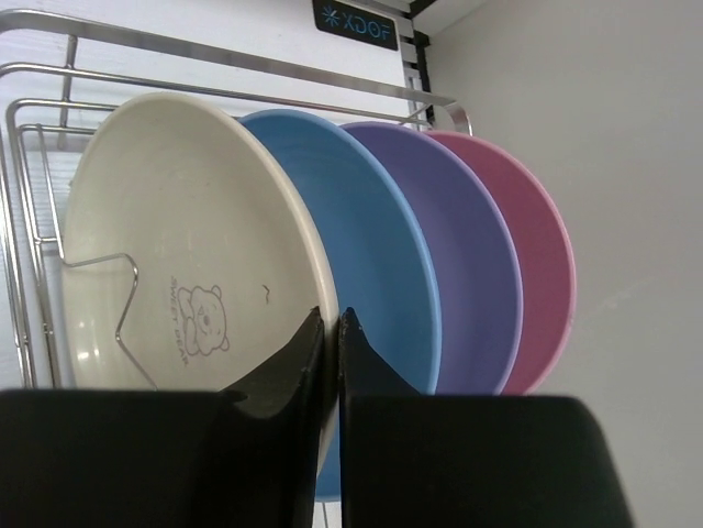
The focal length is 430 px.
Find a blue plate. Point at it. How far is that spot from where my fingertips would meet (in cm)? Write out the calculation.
Where the fingertips would meet: pixel (333, 318), depth: about 14.9 cm
Blue plate: pixel (375, 242), depth: about 19.2 cm
Forward = object depth - fingertip depth = 19.2 - 14.9 = 4.3 cm
Right of the fingertips: about 1.7 cm
Down from the fingertips: about -2.9 cm
Straight-line distance = sqrt(forward^2 + right^2 + down^2) = sqrt(4.3^2 + 1.7^2 + (-2.9)^2) = 5.5 cm
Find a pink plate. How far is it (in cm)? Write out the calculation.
Location: (538, 231)
Opposite edges: (485, 140), (551, 367)
Size in the image = sqrt((551 - 485)^2 + (367 - 140)^2) = 236 px
True size: about 13.9 cm
Depth = focal length * true size / size in the image = 430 * 13.9 / 236 = 25.3 cm
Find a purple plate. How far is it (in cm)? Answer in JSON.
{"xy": [472, 250], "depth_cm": 22.7}
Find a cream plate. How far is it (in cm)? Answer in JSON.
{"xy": [177, 189], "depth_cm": 18.4}
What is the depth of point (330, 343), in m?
0.108
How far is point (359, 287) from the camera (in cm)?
20.8
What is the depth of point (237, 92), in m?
0.319
